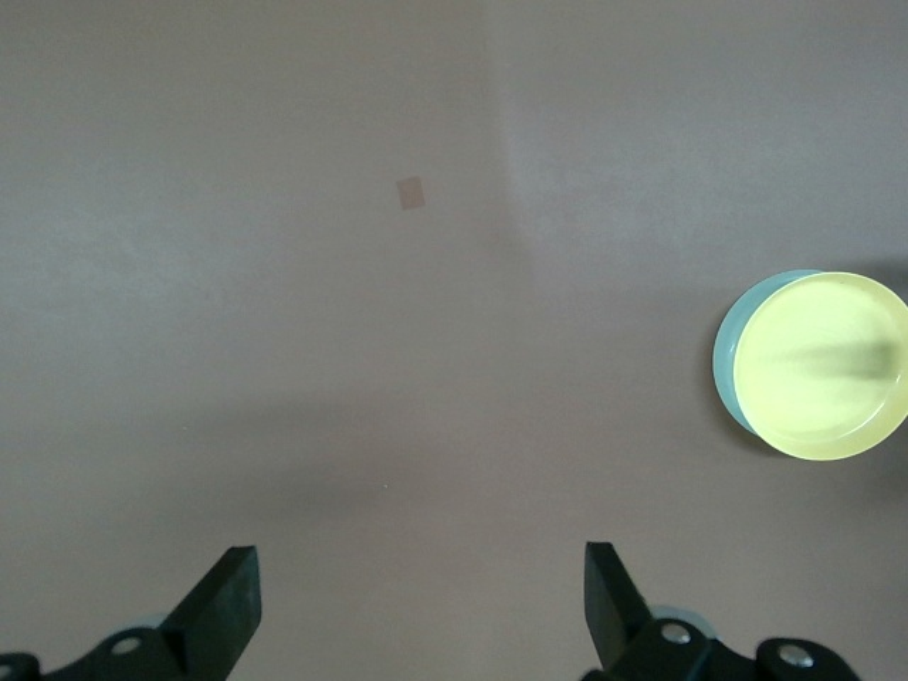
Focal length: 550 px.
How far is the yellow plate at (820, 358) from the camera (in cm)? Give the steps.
Actual size ≈ 18.4 cm
Edges: (820, 274), (820, 458)
Size in the image = 458 − 274 = 184 px
Depth = focal length × actual size / size in the image = 550 × 18.4 / 184 = 55.0 cm
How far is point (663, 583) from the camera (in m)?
0.586
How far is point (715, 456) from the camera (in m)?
0.571
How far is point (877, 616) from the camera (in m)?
0.587
